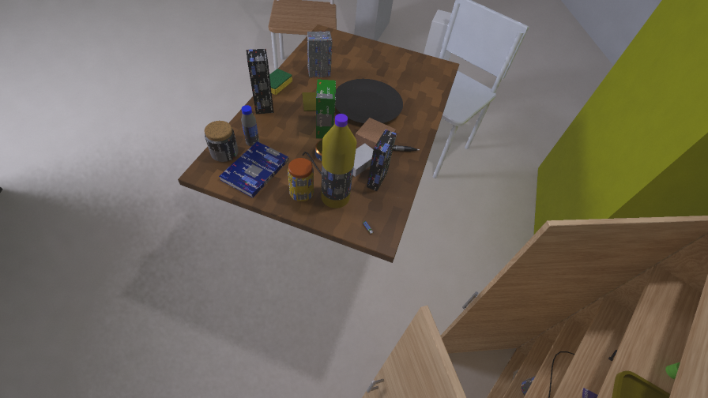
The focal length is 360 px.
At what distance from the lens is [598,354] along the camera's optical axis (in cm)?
104.0

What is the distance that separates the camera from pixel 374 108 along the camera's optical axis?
1.37m

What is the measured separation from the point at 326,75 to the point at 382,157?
623mm

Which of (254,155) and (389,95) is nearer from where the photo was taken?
(254,155)

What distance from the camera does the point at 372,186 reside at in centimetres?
112.8

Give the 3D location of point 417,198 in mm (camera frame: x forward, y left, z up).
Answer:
(2164, -381, 2)

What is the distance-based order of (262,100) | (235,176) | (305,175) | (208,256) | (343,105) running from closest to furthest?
(305,175), (235,176), (262,100), (343,105), (208,256)

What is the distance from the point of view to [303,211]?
1068 millimetres

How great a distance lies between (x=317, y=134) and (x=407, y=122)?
34.8cm

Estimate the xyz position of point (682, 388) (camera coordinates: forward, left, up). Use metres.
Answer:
(0.589, -0.535, -0.310)

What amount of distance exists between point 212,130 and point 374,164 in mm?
498

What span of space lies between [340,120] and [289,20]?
1.86m

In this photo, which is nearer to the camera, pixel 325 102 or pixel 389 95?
pixel 325 102

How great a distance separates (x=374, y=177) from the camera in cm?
109.1

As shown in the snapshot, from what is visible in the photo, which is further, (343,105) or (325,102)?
(343,105)

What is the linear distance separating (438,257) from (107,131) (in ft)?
7.10

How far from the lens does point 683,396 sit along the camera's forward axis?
0.58 meters

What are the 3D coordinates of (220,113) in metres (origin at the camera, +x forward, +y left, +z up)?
(2.460, 0.912, 0.584)

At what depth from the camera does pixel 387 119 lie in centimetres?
131.9

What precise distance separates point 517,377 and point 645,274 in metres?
0.63

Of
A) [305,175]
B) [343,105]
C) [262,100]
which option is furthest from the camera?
[343,105]

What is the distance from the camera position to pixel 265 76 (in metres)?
1.19

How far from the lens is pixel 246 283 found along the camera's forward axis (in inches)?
69.13
